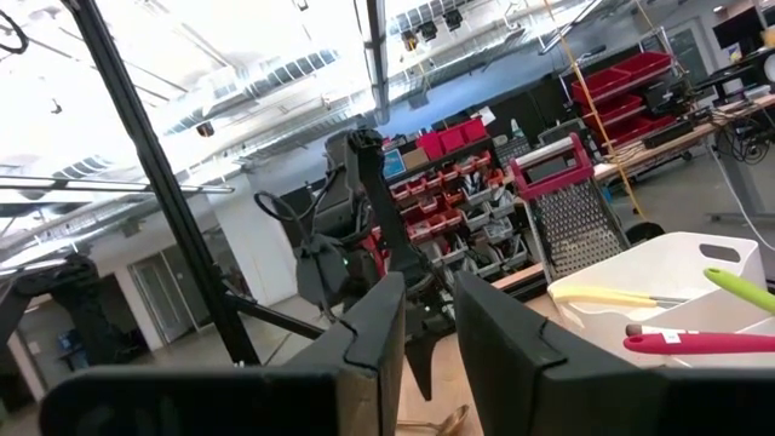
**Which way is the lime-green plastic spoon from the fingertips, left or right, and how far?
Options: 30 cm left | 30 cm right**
30 cm right

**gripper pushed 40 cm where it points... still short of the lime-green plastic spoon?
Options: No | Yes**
No

